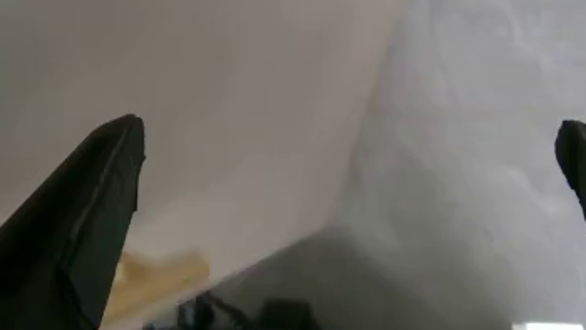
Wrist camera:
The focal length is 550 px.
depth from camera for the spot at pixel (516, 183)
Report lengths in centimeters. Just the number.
69
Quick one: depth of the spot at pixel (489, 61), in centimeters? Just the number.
70
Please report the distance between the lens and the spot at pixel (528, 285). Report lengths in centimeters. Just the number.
68
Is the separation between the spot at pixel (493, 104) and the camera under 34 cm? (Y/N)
N
